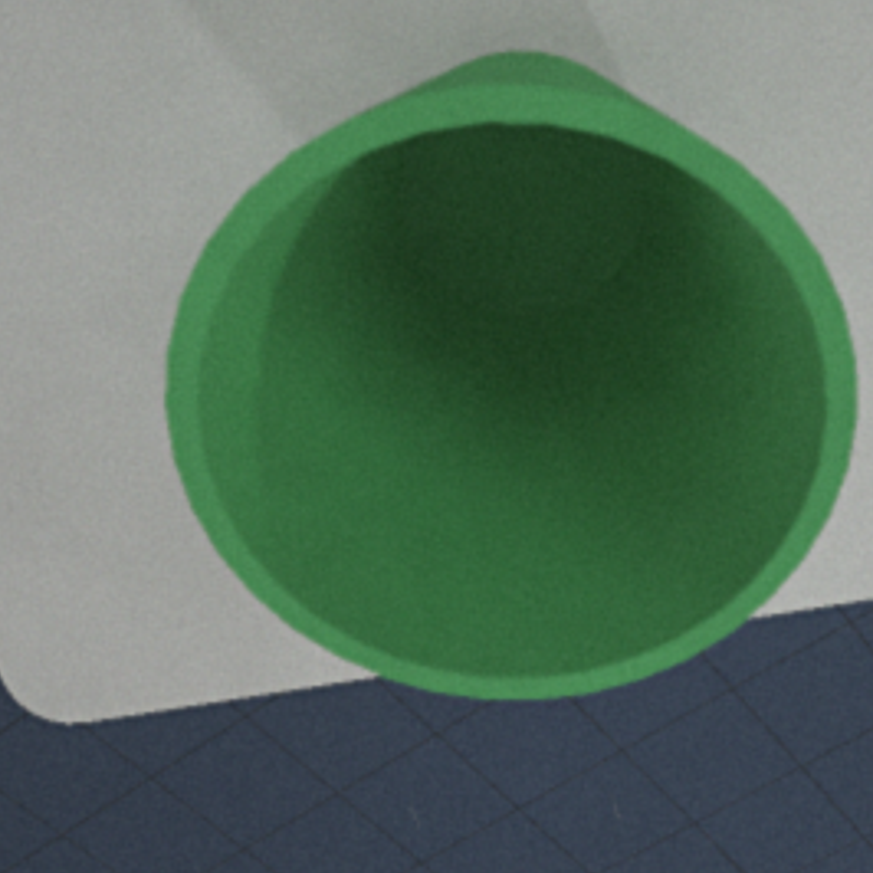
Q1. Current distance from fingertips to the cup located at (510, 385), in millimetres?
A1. about 71 millimetres

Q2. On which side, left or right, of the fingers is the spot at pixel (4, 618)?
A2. left

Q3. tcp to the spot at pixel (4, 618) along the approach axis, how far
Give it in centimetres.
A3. about 10.0 centimetres

